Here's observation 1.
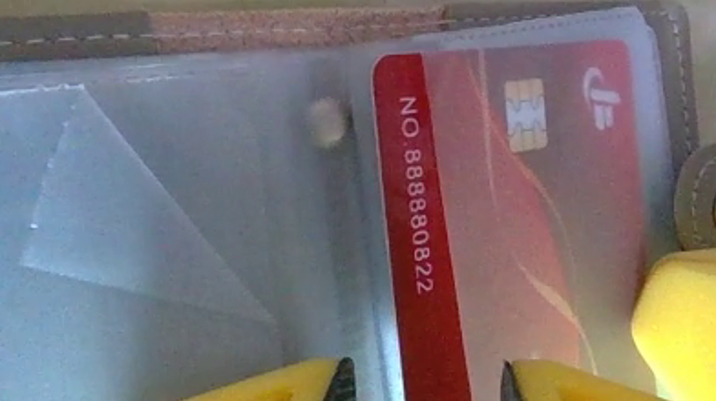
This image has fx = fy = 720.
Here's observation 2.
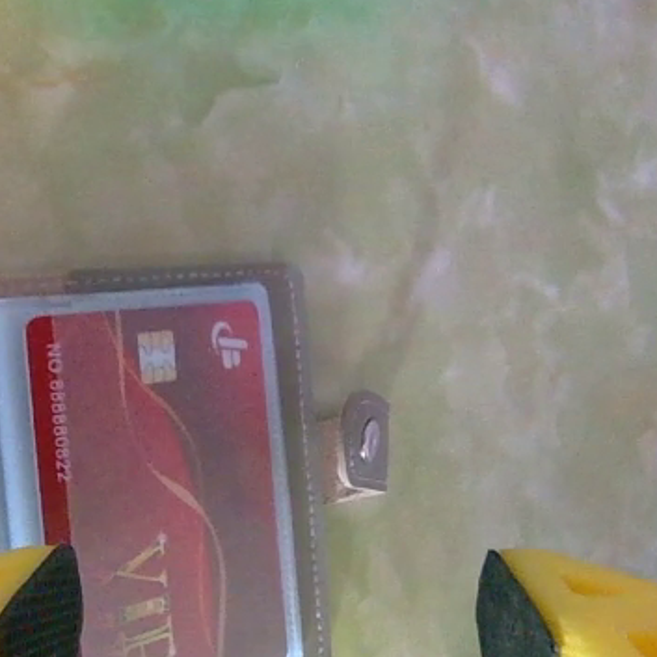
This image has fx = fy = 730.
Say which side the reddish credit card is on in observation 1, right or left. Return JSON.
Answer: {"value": "right"}
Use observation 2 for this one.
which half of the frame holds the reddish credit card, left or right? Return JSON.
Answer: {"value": "left"}
